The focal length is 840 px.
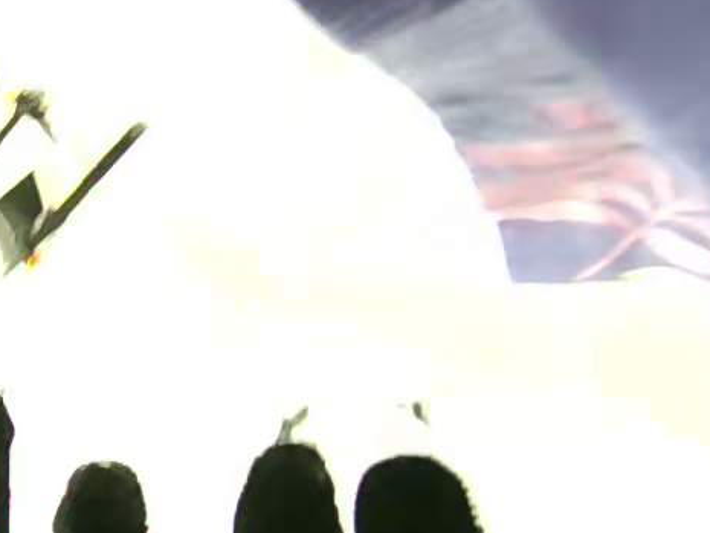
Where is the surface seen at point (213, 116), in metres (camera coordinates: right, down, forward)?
(-0.153, -0.160, 0.924)

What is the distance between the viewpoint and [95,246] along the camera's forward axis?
925mm

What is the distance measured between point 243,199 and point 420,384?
280mm

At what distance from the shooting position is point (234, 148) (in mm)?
887

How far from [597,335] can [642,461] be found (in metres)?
0.095

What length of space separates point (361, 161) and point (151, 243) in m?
0.235

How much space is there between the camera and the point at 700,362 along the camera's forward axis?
62.5 centimetres

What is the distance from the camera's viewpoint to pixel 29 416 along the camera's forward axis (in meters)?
0.873

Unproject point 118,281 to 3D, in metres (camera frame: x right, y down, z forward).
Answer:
(-0.251, 0.013, 0.885)

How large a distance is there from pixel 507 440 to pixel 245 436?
0.223m

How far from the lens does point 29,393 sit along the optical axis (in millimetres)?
885

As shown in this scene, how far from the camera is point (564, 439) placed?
62.8cm

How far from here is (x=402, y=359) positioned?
27.72 inches

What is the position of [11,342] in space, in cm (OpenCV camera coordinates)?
(-39.8, 8.4, 92.8)

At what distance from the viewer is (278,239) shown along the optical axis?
814 mm

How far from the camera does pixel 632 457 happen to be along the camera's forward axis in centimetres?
60.8
